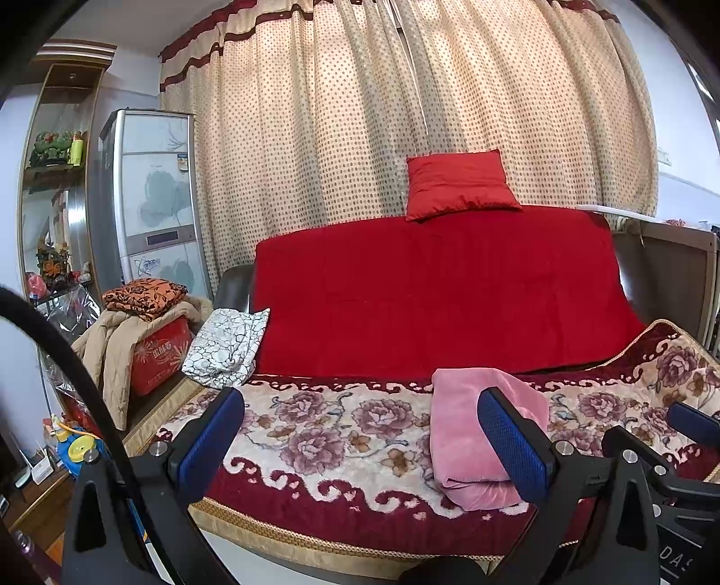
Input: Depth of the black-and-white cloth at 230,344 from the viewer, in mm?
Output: 866
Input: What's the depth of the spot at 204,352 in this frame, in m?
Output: 0.807
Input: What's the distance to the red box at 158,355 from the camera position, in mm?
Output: 709
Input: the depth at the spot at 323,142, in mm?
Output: 1048
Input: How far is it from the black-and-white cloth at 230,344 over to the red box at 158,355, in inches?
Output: 10.3
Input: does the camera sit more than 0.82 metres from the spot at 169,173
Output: yes
